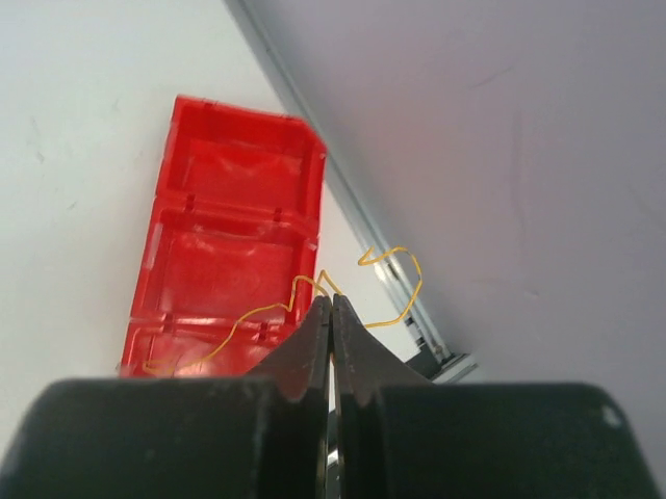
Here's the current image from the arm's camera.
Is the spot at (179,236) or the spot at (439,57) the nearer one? spot at (439,57)
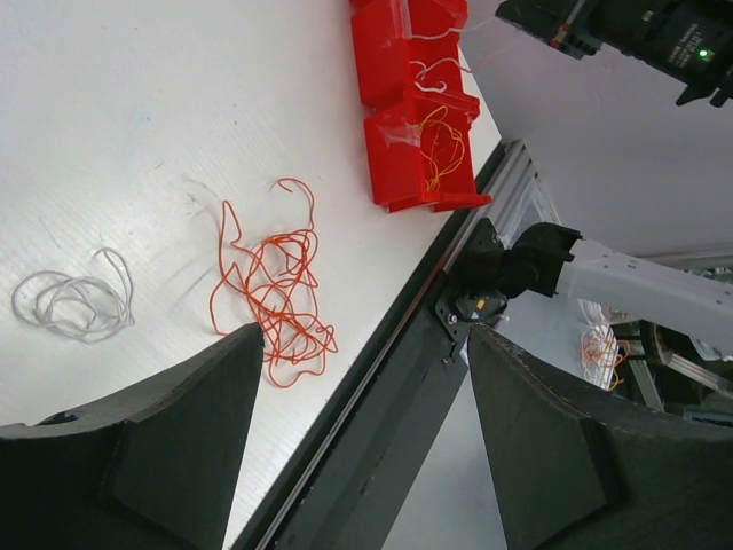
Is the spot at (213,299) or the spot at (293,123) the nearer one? spot at (213,299)
